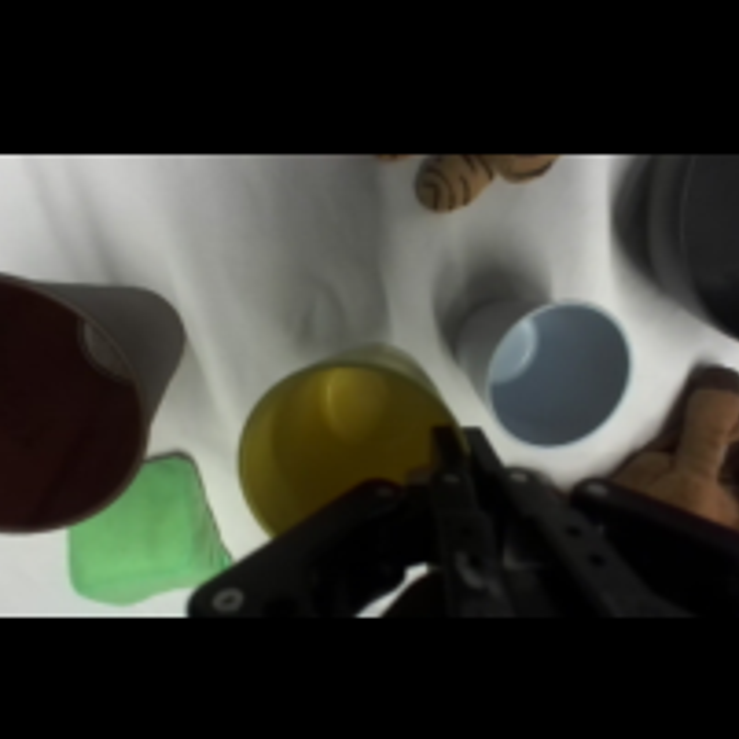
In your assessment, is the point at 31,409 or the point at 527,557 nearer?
the point at 527,557

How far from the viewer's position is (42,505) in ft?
0.55

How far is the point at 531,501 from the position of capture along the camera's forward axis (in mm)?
100

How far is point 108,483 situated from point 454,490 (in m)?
0.14

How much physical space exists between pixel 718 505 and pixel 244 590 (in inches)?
13.31

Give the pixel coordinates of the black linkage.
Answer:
(505, 545)

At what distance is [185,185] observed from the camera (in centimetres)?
25.4

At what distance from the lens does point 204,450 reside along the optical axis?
0.962 ft

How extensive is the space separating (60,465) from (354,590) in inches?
6.17

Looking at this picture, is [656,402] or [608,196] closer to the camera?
[608,196]

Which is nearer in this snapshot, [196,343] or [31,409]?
[31,409]

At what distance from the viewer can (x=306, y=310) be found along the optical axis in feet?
0.91

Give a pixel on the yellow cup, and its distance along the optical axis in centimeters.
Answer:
(340,443), 21.0 centimeters

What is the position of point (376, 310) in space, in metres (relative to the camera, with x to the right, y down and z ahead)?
(0.005, -0.037, 0.282)

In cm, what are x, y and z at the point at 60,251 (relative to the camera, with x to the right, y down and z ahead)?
(-17.0, -6.5, 25.5)

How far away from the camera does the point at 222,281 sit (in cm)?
26.8

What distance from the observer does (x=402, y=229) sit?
0.27 meters

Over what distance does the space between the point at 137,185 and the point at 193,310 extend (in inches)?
2.79

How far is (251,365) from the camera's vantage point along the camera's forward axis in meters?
0.28
